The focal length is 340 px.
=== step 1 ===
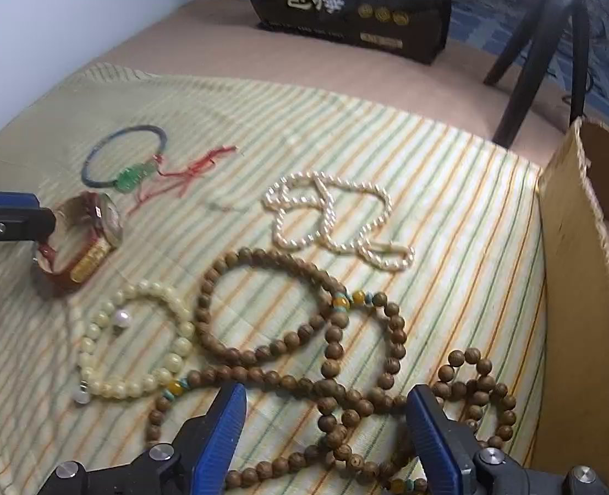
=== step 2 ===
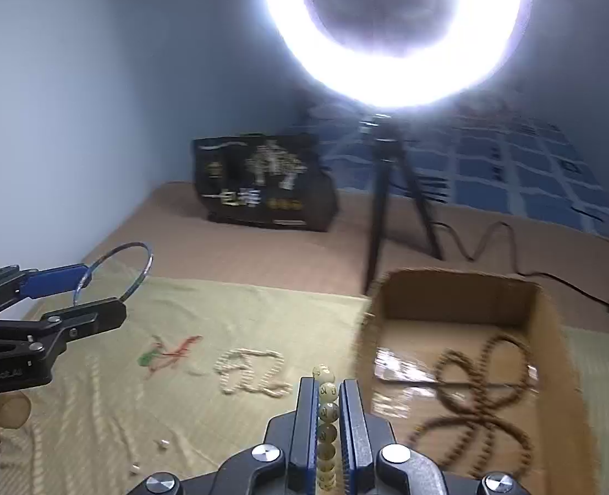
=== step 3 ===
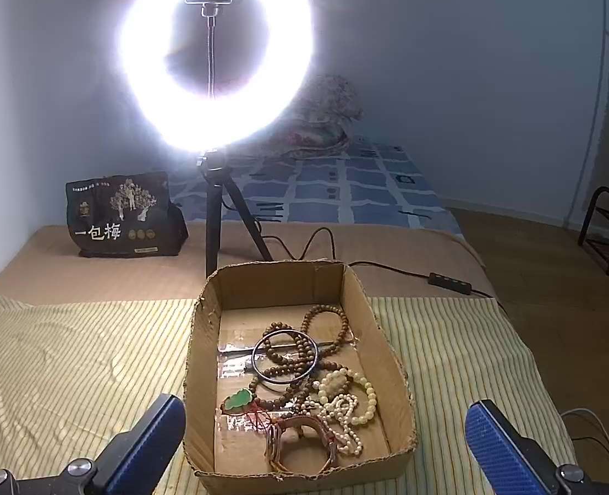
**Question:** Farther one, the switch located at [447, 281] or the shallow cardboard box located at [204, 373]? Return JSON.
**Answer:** {"estimate": "switch"}

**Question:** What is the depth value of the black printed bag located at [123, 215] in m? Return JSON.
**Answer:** {"estimate_m": 0.542}

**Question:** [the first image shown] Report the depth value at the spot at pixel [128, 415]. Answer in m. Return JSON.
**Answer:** {"estimate_m": 0.118}

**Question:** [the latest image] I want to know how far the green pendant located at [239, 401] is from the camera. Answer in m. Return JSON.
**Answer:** {"estimate_m": 0.294}

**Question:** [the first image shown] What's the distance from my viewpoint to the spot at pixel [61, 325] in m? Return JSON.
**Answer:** {"estimate_m": 0.144}

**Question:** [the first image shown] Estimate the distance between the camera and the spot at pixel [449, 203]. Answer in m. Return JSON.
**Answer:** {"estimate_m": 0.181}

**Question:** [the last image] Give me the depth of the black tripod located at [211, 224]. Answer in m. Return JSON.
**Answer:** {"estimate_m": 0.463}

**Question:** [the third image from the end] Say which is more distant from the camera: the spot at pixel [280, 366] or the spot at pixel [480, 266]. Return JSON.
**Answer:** {"estimate": "spot at pixel [480, 266]"}

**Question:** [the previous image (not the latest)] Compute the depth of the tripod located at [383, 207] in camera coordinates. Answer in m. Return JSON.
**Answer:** {"estimate_m": 0.372}

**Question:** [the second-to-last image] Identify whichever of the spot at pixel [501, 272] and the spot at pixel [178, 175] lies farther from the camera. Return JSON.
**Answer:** {"estimate": "spot at pixel [178, 175]"}

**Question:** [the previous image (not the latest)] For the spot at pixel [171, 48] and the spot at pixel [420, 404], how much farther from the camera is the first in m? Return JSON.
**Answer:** {"estimate_m": 0.419}

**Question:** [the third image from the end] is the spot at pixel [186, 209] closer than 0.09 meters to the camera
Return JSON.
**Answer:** {"estimate": false}

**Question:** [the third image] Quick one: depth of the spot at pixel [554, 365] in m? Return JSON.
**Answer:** {"estimate_m": 0.740}

